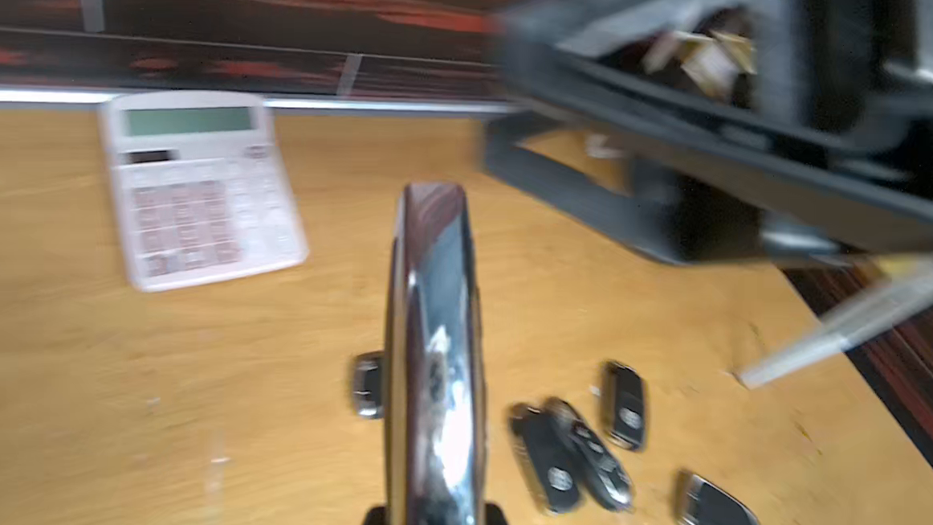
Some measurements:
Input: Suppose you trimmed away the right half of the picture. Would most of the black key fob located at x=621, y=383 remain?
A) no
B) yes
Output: A
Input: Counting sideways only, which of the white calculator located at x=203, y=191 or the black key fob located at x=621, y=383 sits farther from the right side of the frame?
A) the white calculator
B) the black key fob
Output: A
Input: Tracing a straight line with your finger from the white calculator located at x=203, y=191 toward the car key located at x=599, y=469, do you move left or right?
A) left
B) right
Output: B
